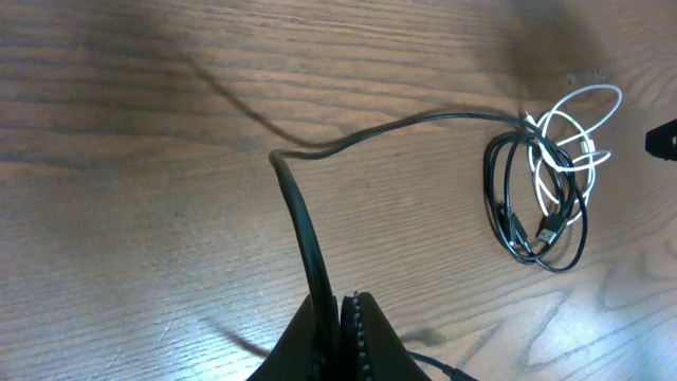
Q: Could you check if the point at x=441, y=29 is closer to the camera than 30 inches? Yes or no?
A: yes
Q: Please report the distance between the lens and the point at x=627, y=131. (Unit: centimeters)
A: around 44.1 centimeters
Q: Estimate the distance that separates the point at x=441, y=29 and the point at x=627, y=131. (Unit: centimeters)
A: around 31.5 centimeters
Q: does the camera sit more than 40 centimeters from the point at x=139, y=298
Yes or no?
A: no
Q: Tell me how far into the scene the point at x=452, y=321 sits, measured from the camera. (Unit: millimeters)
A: around 282 millimeters
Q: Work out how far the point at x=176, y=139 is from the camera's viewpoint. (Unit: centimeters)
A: around 20.6 centimeters
